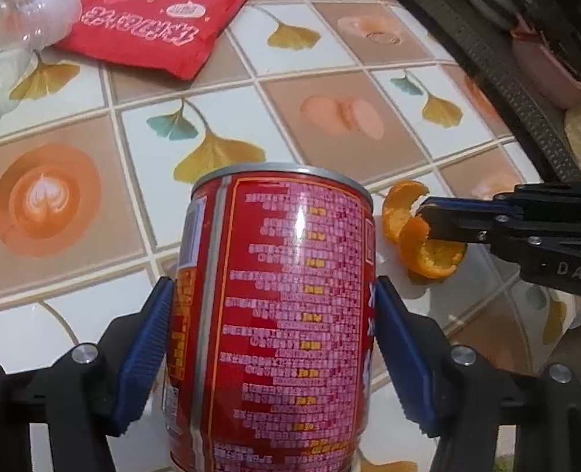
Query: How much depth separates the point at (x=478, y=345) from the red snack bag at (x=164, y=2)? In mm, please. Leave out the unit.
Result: 42
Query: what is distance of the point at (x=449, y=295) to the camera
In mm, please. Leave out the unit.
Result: 197
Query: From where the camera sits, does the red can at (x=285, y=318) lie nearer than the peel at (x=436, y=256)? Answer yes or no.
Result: Yes
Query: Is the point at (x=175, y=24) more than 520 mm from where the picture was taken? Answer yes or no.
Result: No
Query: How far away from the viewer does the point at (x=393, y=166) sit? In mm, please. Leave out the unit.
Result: 225
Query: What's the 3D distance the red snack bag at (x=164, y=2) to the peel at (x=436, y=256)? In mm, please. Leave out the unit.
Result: 273
